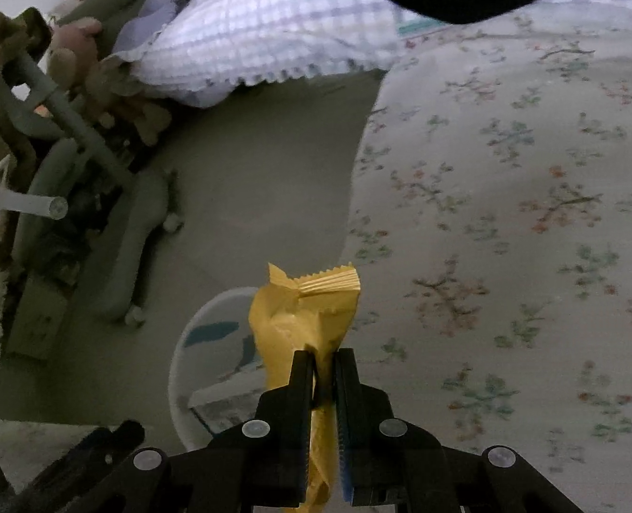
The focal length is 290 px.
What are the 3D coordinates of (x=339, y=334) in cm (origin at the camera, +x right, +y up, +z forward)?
(0.9, -2.9, 11.2)

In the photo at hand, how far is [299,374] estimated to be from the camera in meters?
0.10

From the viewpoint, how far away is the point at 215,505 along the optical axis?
0.148 feet

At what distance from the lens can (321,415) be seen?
108mm

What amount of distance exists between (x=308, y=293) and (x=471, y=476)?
0.09m

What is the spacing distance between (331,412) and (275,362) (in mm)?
34

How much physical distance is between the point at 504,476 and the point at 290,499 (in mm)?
51

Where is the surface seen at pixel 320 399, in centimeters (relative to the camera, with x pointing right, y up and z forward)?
(0.2, -5.5, 10.8)

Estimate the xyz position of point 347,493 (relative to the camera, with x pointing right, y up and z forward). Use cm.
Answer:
(0.8, -5.9, 5.9)

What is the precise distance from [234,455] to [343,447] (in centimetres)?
2.8

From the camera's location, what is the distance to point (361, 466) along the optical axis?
2.40 inches

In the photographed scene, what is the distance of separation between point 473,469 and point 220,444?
65 millimetres

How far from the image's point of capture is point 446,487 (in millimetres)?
48

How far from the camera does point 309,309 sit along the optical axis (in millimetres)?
114

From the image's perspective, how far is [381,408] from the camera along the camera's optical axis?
0.08 meters

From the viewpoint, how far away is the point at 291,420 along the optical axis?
0.08 meters

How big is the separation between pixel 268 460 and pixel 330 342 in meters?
0.05

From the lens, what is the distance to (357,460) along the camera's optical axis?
0.06 meters
